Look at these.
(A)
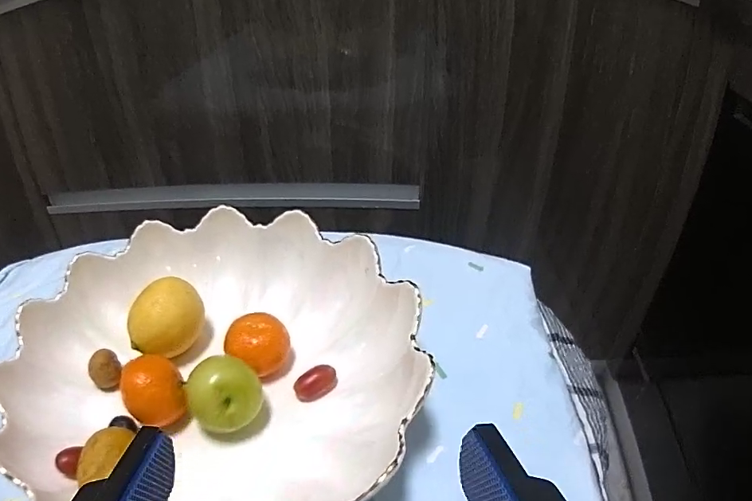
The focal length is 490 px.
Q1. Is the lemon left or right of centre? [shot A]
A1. left

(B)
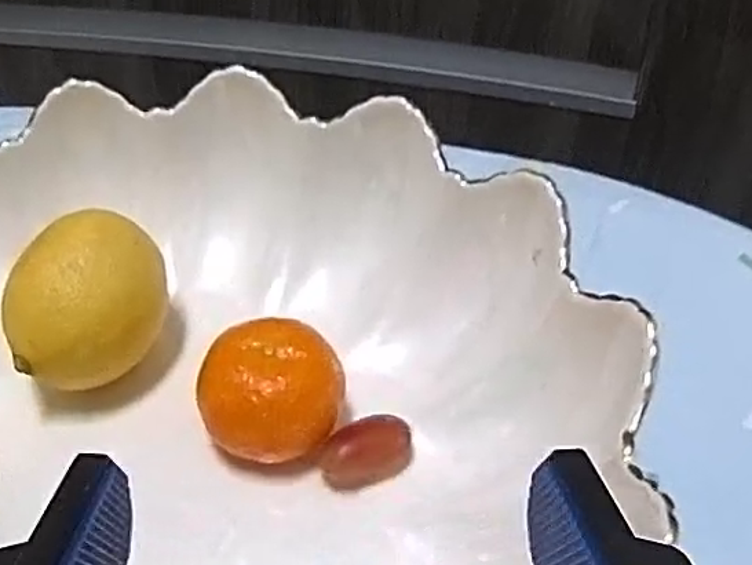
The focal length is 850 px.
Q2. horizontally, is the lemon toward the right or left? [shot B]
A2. left

